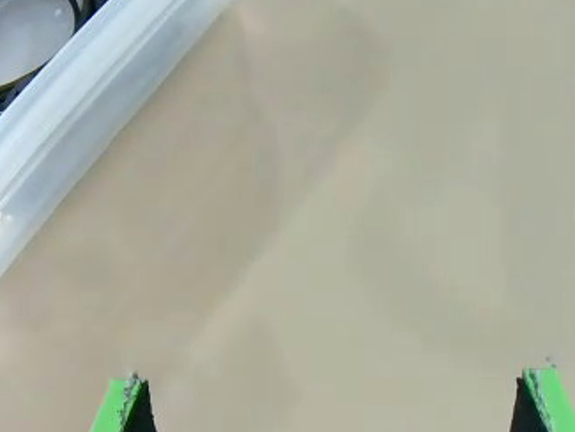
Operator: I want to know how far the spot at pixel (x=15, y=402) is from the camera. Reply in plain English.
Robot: 32 centimetres, roughly.
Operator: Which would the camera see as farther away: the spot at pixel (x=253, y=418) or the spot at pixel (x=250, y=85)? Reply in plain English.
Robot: The spot at pixel (x=250, y=85) lies farther out.
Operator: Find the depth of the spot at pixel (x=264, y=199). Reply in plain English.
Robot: Approximately 36 centimetres.
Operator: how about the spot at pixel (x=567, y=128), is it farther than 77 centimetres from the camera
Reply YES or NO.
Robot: NO
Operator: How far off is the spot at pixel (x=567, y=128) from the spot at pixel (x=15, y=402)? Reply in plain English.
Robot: roughly 37 centimetres
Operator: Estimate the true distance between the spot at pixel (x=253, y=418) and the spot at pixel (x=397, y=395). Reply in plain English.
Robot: 8 centimetres
